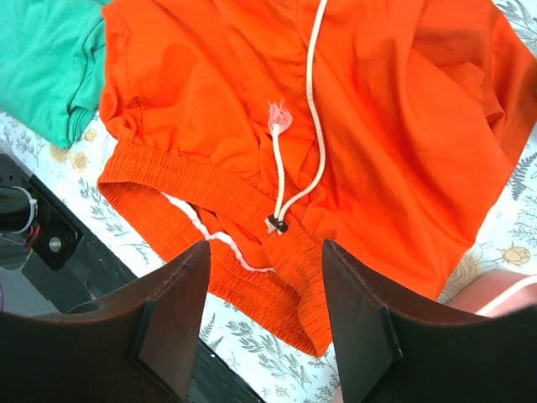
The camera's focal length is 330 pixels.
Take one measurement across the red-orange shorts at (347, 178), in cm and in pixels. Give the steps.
True size ~ 37.0 cm
Edges: (99, 178), (508, 178)
Size in the image = 508 - 99 = 409 px
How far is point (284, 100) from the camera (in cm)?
33.7
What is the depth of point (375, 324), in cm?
7.4
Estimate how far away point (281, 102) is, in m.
0.339
